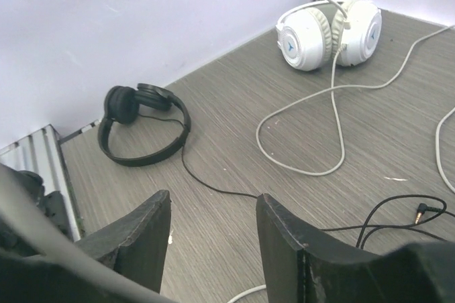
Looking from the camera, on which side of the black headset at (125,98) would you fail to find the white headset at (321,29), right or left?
left
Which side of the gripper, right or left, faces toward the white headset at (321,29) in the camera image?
right
